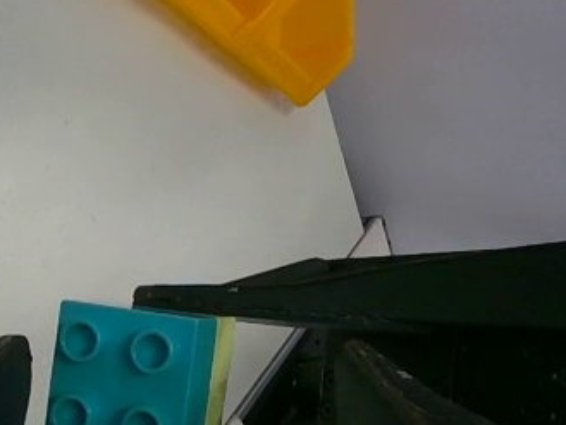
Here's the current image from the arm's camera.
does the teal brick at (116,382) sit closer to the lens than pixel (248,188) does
Yes.
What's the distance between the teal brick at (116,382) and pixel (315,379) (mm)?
Approximately 530 mm.
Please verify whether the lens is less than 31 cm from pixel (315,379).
No.
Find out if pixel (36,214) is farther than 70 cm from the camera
No.
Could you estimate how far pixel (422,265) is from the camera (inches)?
Approximately 6.9 in.
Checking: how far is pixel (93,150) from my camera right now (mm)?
Approximately 462 mm.
